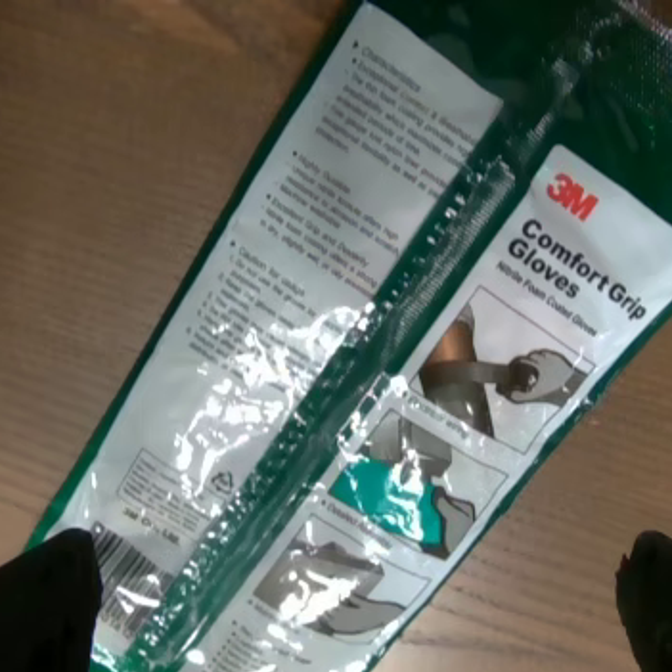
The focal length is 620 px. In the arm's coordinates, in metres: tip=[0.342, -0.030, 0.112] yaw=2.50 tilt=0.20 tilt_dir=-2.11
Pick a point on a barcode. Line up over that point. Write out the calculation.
Barcode: pixel (134, 577)
Going straight down, the gripper lands at: (359, 370)
Offset right in the image ≈ -0.080 m
Offset up in the image ≈ -0.081 m
Image right, in the arm's axes = (cos(yaw), sin(yaw)) = (cos(2.50), sin(2.50)) = (-0.801, 0.598)
Image up, in the arm's axes = (-sin(yaw), cos(yaw)) = (-0.598, -0.801)
Move = offset right · image right + offset up · image up = -0.080 · (-0.801, 0.598) + (-0.081) · (-0.598, -0.801) = (0.113, 0.017) m
Goal = tip + move = (0.342, -0.030) + (0.113, 0.017) = (0.455, -0.013) m
Length of the move = √(0.113² + 0.017²) = 0.114 m
Lined up before the move (within 0.02 m)? 0.114 ≥ 0.02, so no
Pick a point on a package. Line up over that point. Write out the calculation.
Package: pixel (527, 156)
Going straight down, the gripper lands at: (359, 370)
Offset right in the image ≈ 0.047 m
Offset up in the image ≈ 0.065 m
Image right, in the arm's axes = (cos(yaw), sin(yaw)) = (cos(2.50), sin(2.50)) = (-0.801, 0.598)
Image up, in the arm's axes = (-sin(yaw), cos(yaw)) = (-0.598, -0.801)
Move = offset right · image right + offset up · image up = 0.047 · (-0.801, 0.598) + 0.065 · (-0.598, -0.801) = (-0.077, -0.024) m
Goal = tip + move = (0.342, -0.030) + (-0.077, -0.024) = (0.265, -0.054) m
Length of the move = √((-0.077)² + (-0.024)²) = 0.081 m
Lined up before the move (within 0.02 m)? 0.081 ≥ 0.02, so no
